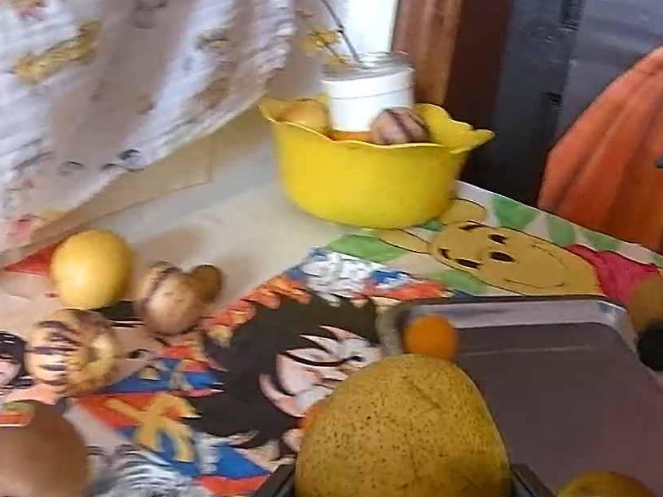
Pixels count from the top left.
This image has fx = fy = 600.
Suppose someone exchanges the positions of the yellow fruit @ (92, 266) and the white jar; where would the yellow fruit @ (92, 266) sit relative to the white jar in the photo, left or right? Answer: right
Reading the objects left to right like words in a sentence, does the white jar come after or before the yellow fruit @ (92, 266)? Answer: after
